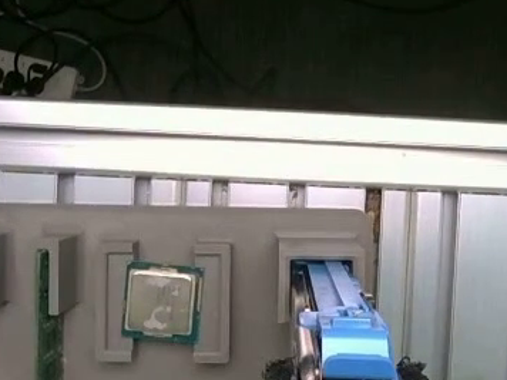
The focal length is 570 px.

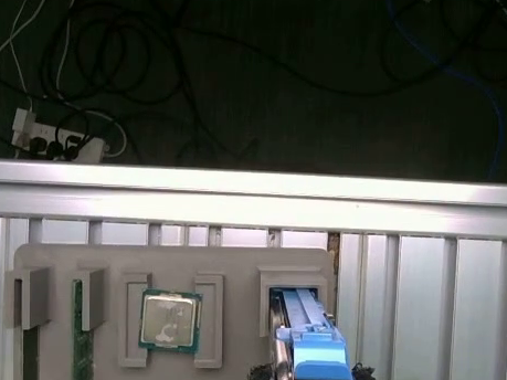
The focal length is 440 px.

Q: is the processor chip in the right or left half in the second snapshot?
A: left
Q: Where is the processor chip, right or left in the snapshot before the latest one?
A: left
